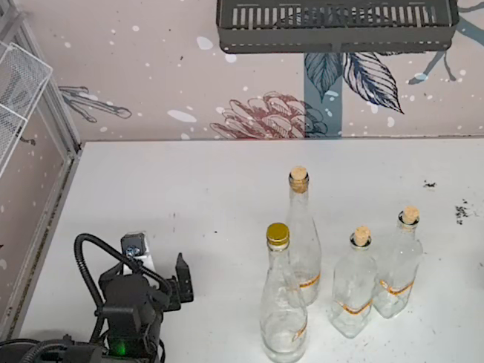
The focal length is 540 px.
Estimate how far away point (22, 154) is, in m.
1.114
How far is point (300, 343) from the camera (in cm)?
89.5
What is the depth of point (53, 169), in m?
1.227
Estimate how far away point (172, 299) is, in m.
0.855
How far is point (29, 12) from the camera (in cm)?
101.6
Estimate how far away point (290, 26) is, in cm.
106.7
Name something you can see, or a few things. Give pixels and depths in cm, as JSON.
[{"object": "black hanging metal basket", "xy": [257, 12], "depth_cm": 95.2}, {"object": "small corked glass bottle", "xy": [351, 307], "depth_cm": 85.0}]
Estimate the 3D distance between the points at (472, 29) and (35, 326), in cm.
99.1
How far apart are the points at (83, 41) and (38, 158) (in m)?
0.278
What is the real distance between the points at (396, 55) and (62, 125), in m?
0.750
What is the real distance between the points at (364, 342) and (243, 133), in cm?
57.2
